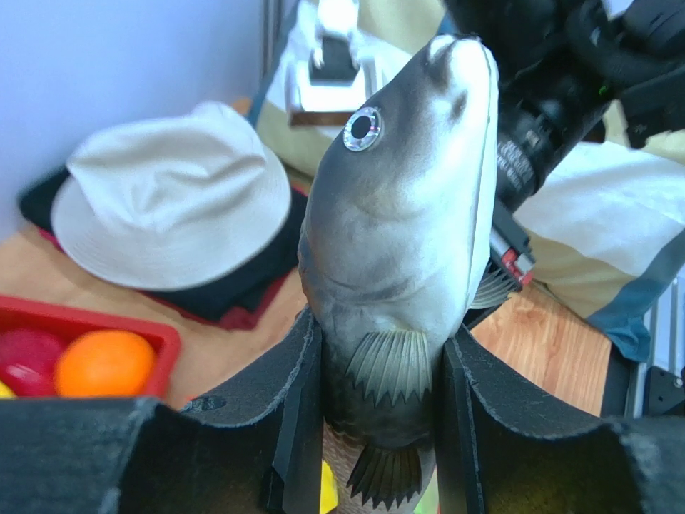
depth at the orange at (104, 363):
389 mm
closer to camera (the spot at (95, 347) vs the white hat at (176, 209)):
the spot at (95, 347)
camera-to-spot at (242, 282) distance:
526 mm
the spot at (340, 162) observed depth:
109 mm
